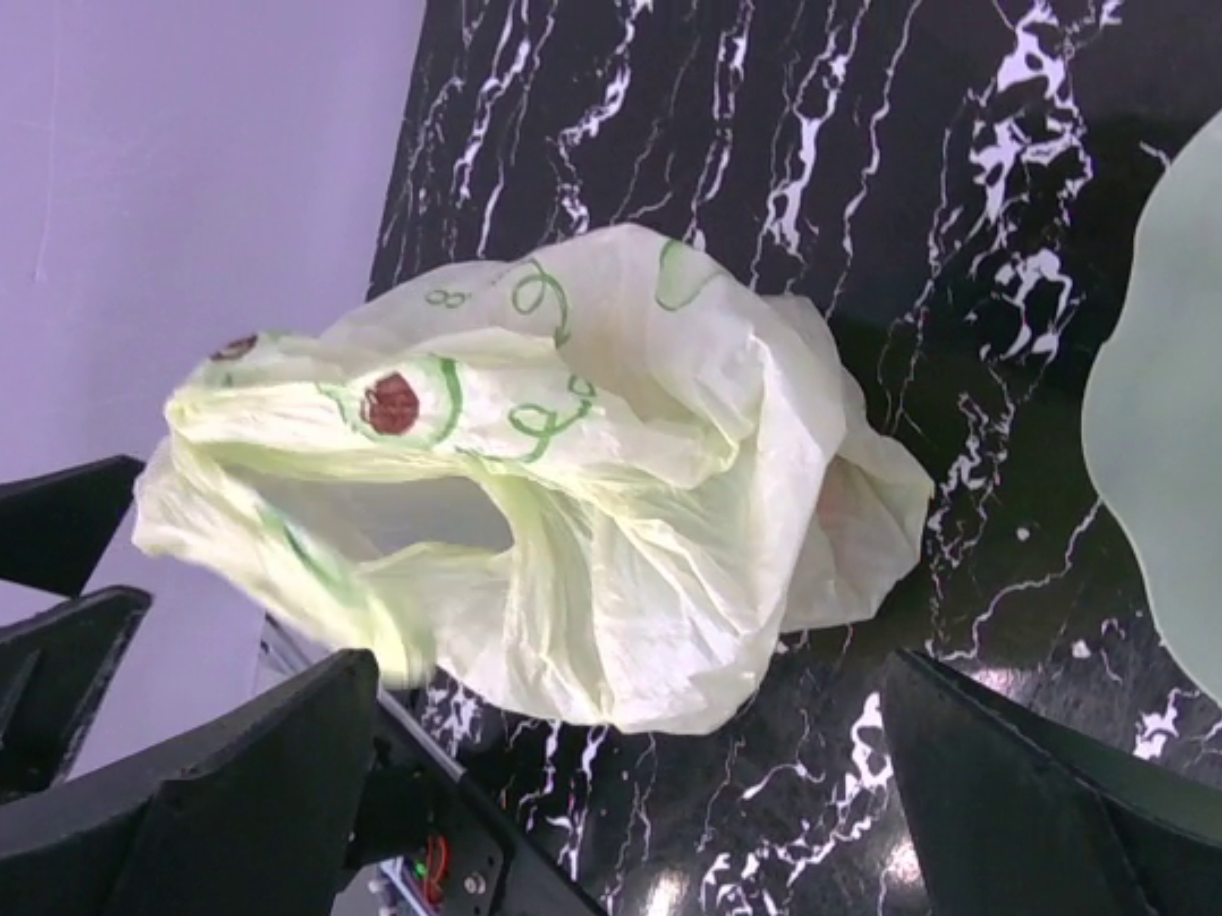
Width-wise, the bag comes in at 15 centimeters.
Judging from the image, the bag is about 27 centimeters long.
